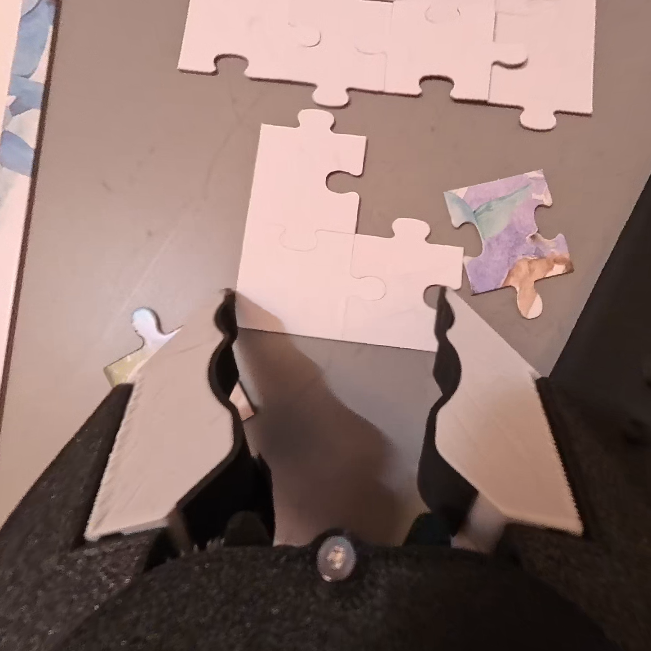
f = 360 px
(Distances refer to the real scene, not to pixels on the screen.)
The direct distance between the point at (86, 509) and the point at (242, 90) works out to 171 mm.
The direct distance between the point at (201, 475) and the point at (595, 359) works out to 141 mm.
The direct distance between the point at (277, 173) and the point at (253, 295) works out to 55 mm.
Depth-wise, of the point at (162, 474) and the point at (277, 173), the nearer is the point at (162, 474).
